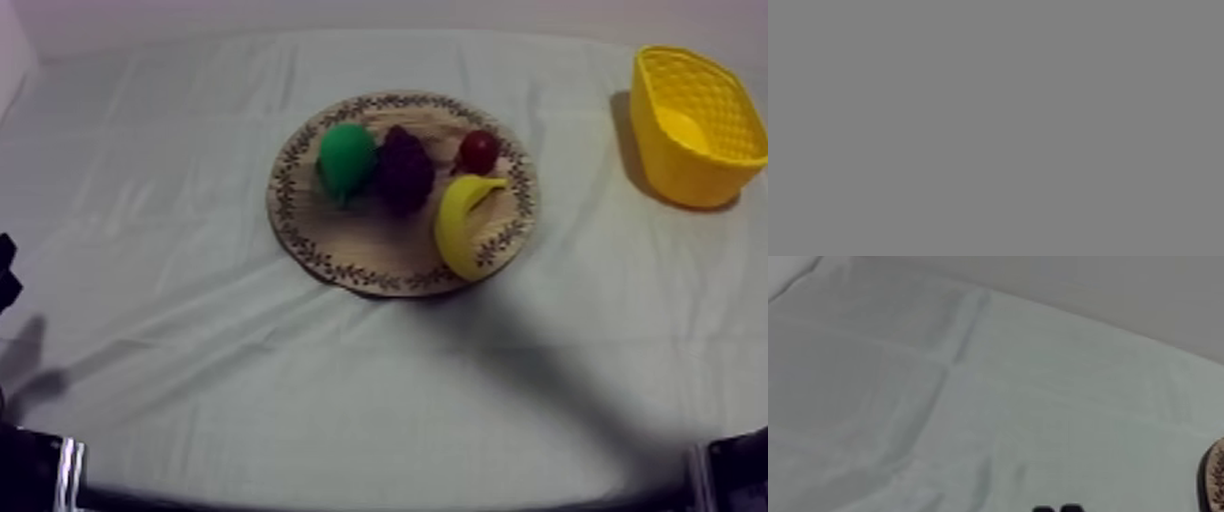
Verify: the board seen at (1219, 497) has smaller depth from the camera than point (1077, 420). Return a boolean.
True
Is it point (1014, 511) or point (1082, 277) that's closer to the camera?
Point (1014, 511).
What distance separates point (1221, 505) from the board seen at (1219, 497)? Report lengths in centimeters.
1.2 cm.
